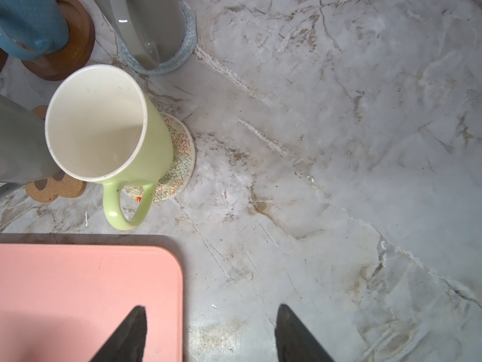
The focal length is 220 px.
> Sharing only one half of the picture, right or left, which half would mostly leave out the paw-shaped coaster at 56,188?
right
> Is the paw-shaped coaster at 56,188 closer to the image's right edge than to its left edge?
no
